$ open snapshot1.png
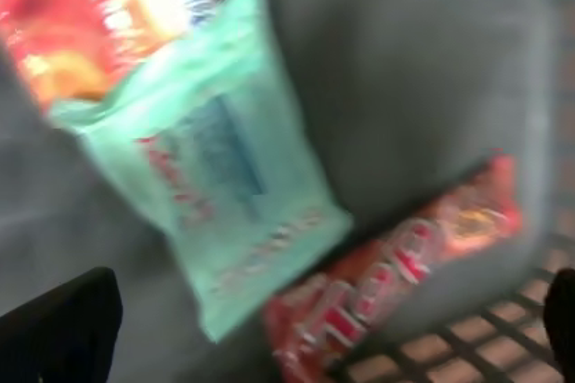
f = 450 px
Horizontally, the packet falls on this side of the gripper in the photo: left
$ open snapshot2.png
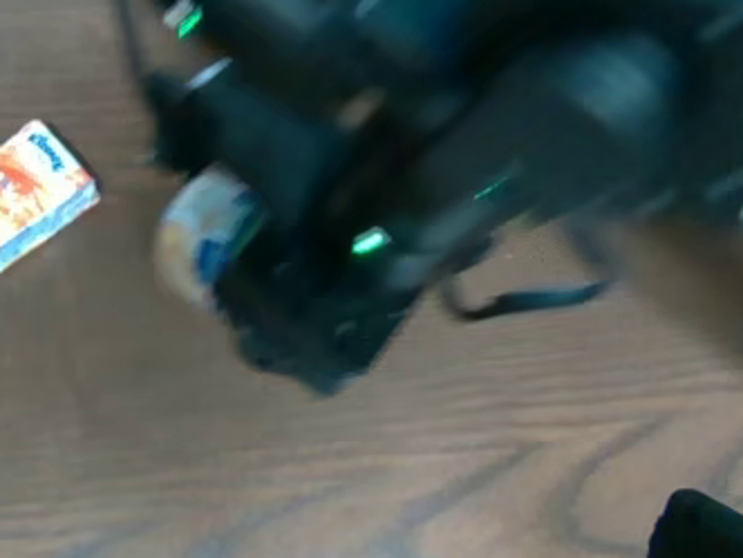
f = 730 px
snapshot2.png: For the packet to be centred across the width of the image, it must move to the right.
